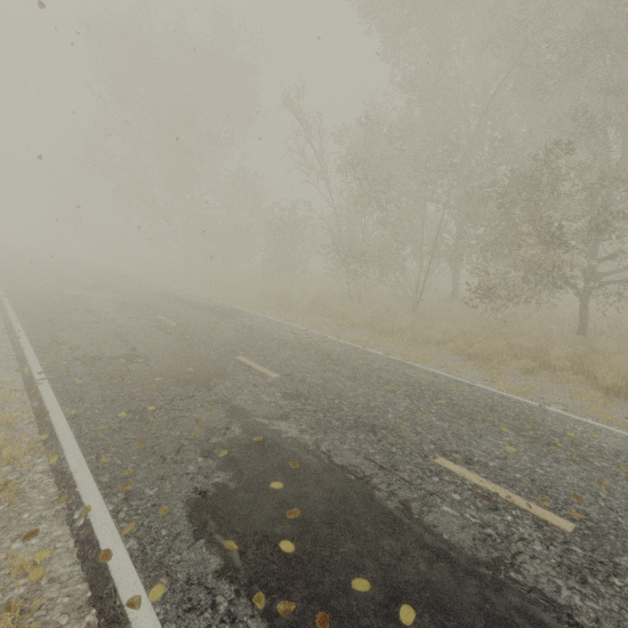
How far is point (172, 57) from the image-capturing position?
2569cm

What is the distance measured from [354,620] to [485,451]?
3.22 meters

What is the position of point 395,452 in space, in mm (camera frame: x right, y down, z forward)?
(1093, 1869, 4981)

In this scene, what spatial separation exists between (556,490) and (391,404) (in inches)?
102

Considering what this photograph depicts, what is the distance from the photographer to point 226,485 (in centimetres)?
415

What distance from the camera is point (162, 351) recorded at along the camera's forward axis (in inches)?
335

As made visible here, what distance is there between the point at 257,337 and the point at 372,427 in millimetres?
5379

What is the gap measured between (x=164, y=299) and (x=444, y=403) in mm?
12155

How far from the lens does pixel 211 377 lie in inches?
281

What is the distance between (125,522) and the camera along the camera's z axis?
3.59m

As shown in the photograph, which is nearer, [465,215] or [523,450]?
[523,450]

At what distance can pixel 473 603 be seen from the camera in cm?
298

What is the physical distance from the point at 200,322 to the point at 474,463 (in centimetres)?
889

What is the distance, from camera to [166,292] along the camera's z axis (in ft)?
55.7

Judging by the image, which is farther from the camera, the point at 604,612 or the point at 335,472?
the point at 335,472

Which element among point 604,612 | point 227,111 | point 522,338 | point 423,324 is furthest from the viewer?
point 227,111

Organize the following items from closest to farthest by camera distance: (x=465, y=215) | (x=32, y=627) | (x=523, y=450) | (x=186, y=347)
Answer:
(x=32, y=627) < (x=523, y=450) < (x=186, y=347) < (x=465, y=215)

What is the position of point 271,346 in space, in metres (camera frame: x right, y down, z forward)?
(-1.12, 0.85, 9.47)

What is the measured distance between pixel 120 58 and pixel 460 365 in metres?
29.7

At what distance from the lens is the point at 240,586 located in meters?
3.00

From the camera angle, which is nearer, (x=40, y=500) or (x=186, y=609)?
(x=186, y=609)

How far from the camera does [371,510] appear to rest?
3.89 metres
